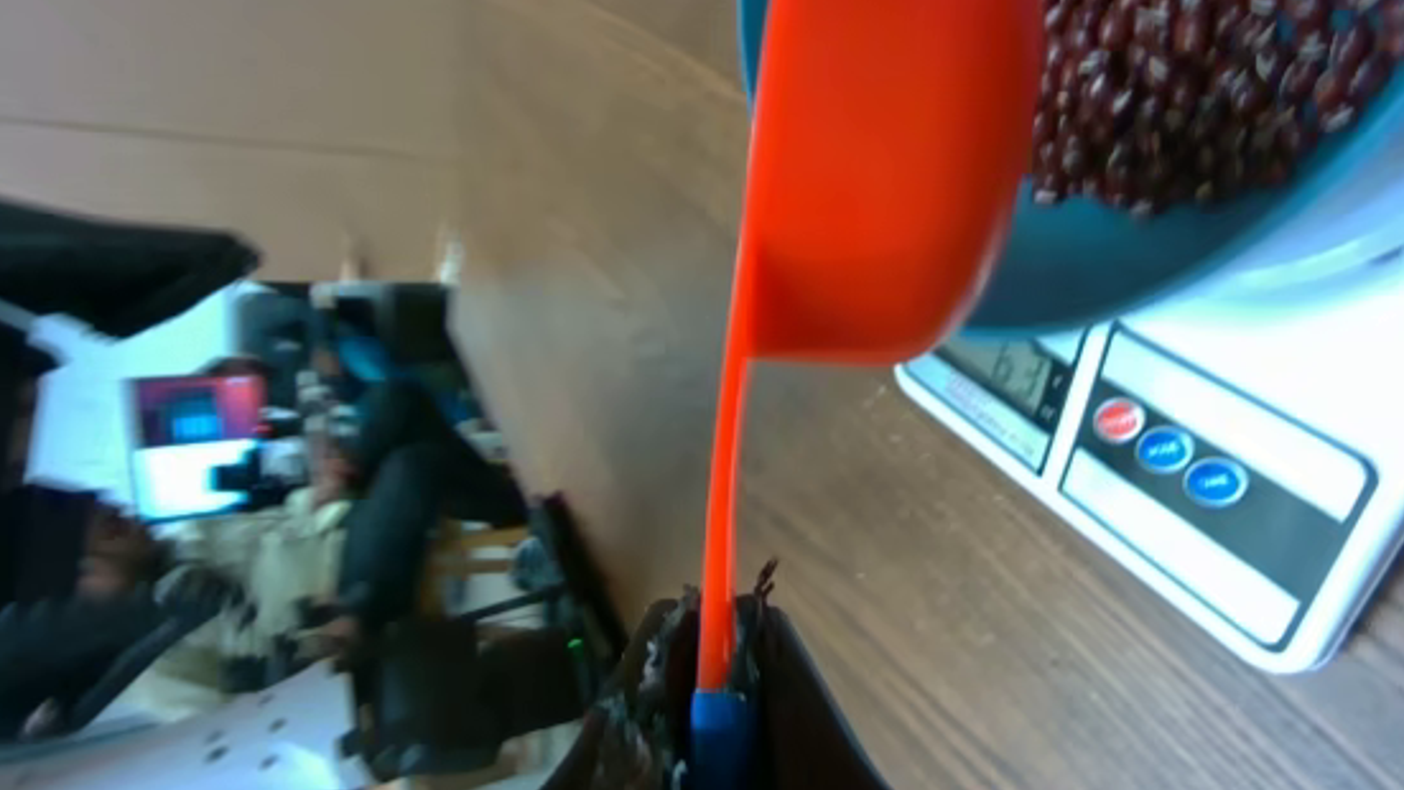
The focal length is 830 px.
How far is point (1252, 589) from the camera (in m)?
0.192
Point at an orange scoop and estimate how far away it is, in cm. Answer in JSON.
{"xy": [903, 31], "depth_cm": 9.6}
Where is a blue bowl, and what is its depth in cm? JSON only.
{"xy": [1094, 261], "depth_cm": 17.4}
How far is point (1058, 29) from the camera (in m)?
0.197
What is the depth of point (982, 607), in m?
0.286
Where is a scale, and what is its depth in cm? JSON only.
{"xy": [1237, 426], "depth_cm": 19.0}
